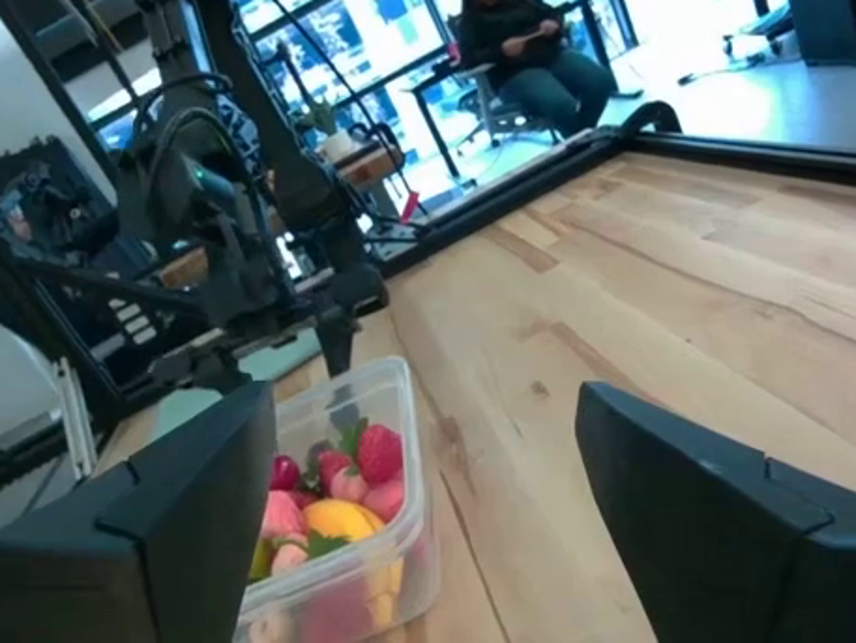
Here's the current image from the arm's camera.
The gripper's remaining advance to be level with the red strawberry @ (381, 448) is 8 in.
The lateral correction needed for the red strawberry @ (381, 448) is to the left.
